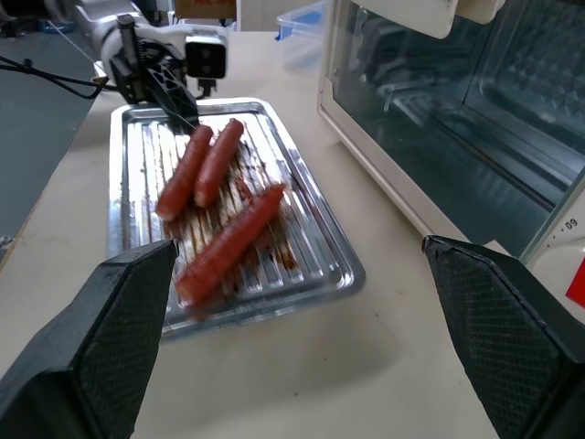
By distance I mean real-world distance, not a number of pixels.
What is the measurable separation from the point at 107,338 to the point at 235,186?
0.833ft

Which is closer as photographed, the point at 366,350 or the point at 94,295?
the point at 94,295

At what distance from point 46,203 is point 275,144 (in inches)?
8.18

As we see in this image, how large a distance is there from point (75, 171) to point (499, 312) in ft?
1.13

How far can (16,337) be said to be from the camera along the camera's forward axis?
0.691 ft

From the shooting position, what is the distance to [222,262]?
0.737ft

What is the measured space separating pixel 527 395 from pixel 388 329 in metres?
0.17

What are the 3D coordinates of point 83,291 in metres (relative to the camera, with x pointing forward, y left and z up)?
(0.068, 0.039, -0.014)

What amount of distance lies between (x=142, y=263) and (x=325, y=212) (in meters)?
0.22

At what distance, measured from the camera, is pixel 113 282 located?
70 mm

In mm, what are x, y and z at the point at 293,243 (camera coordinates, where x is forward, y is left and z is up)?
(263, -5, -18)

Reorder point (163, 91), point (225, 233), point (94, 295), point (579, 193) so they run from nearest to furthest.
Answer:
point (94, 295), point (579, 193), point (225, 233), point (163, 91)

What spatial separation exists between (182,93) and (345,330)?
0.850 ft

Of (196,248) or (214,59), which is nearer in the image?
(196,248)

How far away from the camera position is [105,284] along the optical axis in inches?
2.72

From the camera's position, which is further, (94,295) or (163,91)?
(163,91)

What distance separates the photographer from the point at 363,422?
187 mm

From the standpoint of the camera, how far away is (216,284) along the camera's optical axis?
0.23 meters

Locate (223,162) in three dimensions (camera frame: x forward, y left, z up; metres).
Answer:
(0.307, 0.055, 0.048)

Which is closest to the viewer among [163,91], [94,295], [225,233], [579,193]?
[94,295]

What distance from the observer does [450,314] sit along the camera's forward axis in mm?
88

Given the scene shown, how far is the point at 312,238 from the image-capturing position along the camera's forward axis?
268mm

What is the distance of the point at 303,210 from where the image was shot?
0.953 ft
